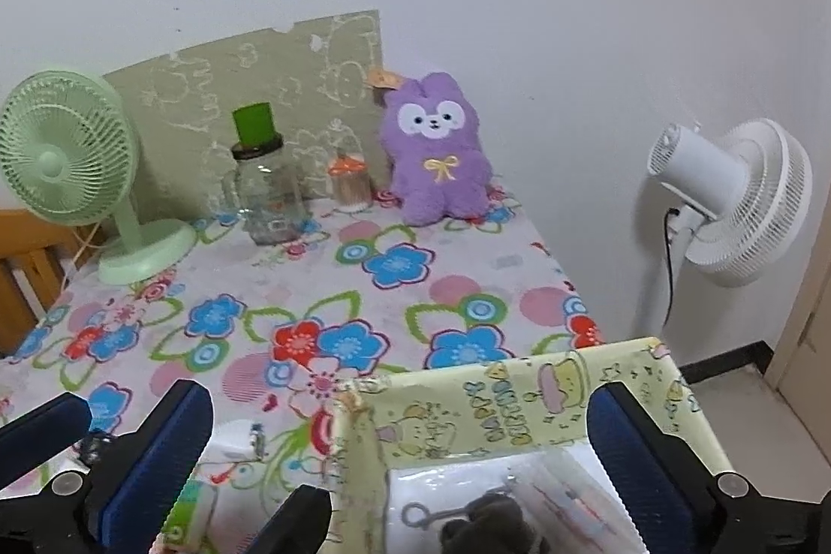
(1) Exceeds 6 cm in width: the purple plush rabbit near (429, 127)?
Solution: Yes.
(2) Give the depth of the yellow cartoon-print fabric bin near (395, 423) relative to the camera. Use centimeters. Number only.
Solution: 26.7
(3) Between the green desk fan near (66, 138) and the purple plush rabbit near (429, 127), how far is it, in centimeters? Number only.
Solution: 46.7
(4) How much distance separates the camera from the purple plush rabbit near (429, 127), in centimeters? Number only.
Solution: 60.0
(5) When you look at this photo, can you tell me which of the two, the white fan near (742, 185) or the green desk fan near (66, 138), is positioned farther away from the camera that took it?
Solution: white fan
